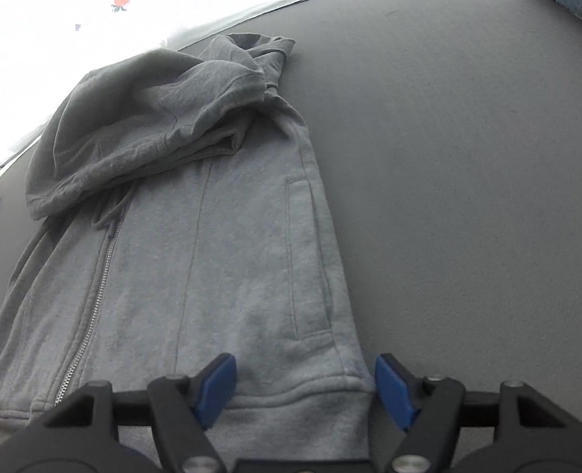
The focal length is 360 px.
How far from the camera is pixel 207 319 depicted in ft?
0.614

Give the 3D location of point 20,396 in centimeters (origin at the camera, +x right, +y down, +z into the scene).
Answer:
(-20.1, 10.9, 18.7)

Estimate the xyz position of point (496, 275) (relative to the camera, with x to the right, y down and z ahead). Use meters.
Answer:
(0.099, 0.017, 0.152)

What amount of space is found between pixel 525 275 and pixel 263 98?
231mm

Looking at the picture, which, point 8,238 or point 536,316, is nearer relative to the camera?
point 536,316

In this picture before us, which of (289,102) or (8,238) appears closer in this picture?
(289,102)

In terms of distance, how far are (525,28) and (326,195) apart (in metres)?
0.318

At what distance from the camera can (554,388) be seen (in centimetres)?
11.1

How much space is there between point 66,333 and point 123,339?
0.079 metres

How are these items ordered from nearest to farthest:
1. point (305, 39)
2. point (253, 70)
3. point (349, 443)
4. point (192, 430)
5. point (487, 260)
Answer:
point (192, 430) → point (349, 443) → point (487, 260) → point (253, 70) → point (305, 39)

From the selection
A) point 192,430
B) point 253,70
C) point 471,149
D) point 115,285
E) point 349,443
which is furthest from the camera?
point 253,70

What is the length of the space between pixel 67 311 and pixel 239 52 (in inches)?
10.71

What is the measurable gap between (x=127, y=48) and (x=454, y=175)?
67.4 cm

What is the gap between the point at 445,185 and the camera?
0.193 meters

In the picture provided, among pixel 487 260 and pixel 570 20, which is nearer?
pixel 487 260

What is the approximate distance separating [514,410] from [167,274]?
208 mm

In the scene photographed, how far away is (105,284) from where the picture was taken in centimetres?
24.4

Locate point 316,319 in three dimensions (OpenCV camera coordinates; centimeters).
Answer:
(1.2, 3.9, 16.6)

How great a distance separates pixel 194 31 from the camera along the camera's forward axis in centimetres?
57.9

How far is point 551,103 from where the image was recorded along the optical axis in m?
0.202

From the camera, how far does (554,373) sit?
0.377 ft

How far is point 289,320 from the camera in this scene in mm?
170

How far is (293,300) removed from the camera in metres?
0.175
